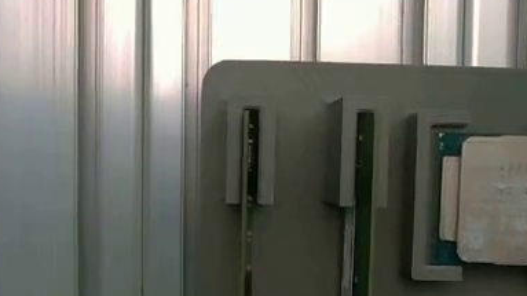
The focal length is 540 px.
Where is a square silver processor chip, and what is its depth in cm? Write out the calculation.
Pixel: (515, 182)
Opposite edges: (513, 265), (518, 137)
Span in the image = √((518 − 513)² + (265 − 137)²) = 128 px
True span ≈ 4.3 cm
Distance from the camera = focal length × true span ÷ span in the image = 540 × 4.3 ÷ 128 = 18.1 cm
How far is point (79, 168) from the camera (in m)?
0.203
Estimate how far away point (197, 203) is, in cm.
19.8
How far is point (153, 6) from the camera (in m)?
0.200
